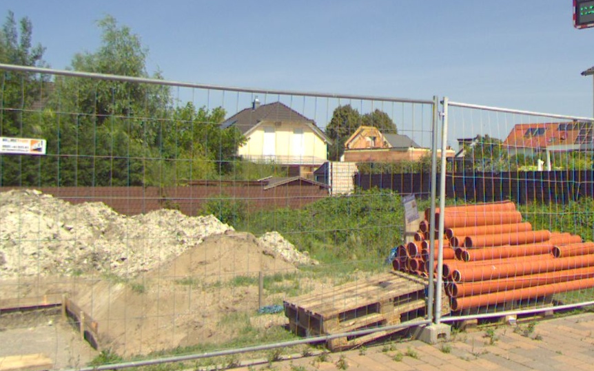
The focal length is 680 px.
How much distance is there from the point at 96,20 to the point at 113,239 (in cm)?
1590

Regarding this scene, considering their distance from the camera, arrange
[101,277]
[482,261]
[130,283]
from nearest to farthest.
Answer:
[482,261]
[130,283]
[101,277]

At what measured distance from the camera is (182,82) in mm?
4554

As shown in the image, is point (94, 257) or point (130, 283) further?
point (94, 257)

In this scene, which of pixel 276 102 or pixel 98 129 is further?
pixel 276 102

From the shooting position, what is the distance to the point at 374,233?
25.0 meters

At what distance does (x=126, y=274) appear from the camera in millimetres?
20413

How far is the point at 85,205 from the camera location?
1023 inches

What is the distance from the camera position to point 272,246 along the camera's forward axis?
2234 centimetres

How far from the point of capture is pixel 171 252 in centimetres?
2051

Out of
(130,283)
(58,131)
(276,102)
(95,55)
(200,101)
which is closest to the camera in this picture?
(130,283)

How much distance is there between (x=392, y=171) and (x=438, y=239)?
94.6 ft

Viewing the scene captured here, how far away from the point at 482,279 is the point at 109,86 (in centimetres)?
3328

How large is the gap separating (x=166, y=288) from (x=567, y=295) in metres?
11.8

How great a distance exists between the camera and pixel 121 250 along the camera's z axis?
75.7 feet

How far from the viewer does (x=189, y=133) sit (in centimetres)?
4171

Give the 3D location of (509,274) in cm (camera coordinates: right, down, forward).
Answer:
(194, 78, 608)

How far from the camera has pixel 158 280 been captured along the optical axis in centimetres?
1838

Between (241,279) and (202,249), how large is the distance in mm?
2622

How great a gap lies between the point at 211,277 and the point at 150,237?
5.36 meters

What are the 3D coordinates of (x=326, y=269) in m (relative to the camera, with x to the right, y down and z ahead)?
(0.89, 2.34, 19.78)

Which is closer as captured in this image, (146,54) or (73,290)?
(73,290)

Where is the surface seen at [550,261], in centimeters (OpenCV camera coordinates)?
(246, 71, 643)
